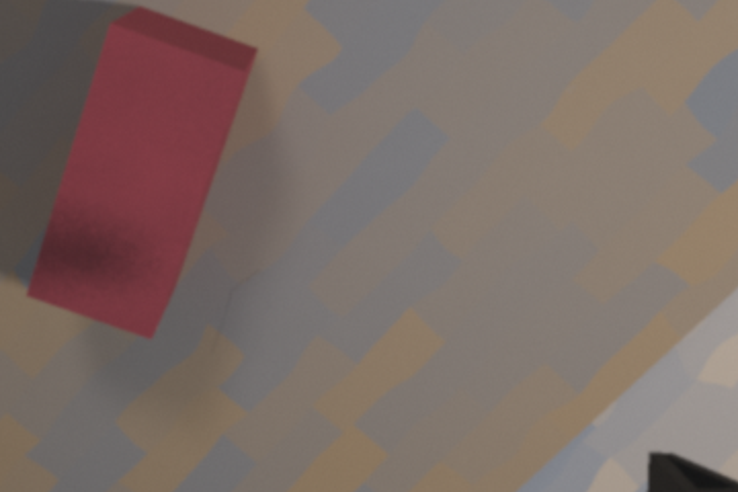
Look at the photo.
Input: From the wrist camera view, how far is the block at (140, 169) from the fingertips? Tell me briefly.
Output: My estimate: 3.3 inches.
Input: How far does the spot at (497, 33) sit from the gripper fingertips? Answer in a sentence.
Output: It measures 4.6 inches.
